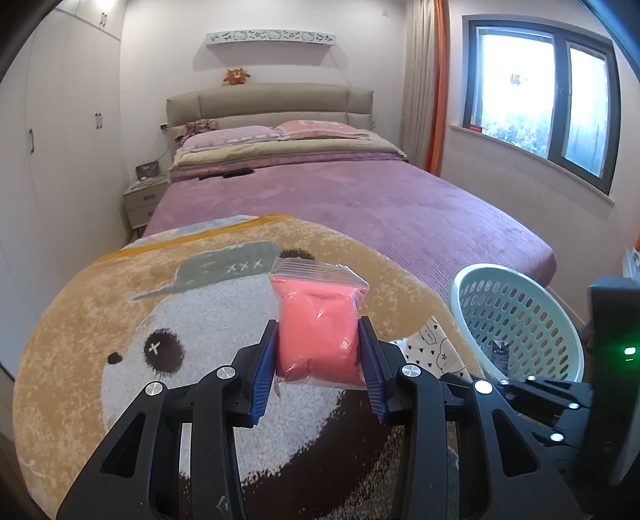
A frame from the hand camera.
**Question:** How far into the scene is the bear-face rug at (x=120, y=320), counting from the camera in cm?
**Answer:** roughly 20.9 cm

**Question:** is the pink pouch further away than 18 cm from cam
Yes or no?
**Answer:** no

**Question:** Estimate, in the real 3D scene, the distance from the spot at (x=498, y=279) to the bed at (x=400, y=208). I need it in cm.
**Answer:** roughly 66.2 cm

